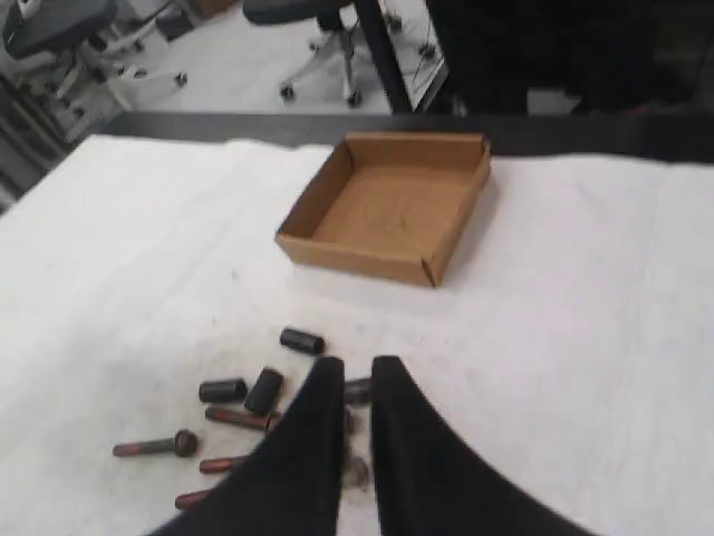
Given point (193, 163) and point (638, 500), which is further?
point (193, 163)

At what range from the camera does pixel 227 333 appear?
0.44 metres

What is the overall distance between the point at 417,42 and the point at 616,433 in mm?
1618

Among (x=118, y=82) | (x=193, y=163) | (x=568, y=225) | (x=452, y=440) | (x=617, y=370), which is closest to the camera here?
(x=452, y=440)

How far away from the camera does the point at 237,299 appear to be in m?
0.45

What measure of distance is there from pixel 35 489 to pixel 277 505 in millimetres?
451

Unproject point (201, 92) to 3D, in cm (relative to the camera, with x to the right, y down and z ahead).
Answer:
(-65.0, -62.6, 226.3)

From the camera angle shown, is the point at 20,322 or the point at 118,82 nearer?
the point at 20,322

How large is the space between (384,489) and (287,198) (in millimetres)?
426

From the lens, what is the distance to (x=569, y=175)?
40.7 cm

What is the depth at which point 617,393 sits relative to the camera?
1.002ft

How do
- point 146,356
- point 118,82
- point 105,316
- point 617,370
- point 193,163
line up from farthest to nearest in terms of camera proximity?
point 118,82
point 193,163
point 105,316
point 146,356
point 617,370

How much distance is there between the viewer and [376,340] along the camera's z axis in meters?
0.38

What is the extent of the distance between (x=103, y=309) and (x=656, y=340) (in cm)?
45.1

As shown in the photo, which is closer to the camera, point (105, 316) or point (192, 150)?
point (105, 316)

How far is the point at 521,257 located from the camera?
14.95 inches

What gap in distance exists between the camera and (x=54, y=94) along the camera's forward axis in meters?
2.49

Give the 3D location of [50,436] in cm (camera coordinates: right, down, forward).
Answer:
(-24.7, 15.4, 44.1)

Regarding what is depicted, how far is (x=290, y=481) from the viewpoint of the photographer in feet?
0.23

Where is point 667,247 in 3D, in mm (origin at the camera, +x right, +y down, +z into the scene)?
(195, 2, 346)

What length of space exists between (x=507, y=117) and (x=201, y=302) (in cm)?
30.7

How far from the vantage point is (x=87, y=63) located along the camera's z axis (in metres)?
2.67

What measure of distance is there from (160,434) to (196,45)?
245.6 centimetres
